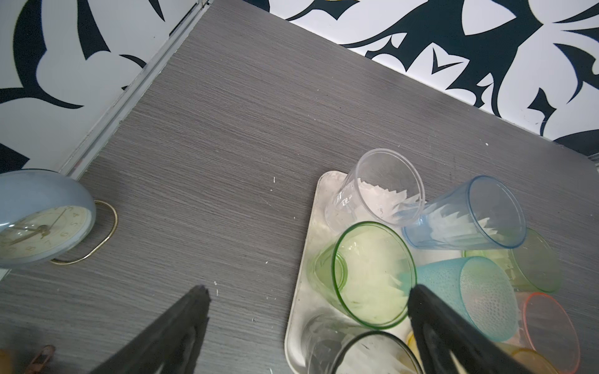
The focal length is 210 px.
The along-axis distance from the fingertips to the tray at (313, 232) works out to 18.9 centimetres.
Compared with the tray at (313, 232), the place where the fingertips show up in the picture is lower.
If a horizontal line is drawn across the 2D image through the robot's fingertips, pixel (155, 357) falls below it.
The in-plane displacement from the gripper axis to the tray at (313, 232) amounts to 1.3 centimetres to the right and 12.4 centimetres down.
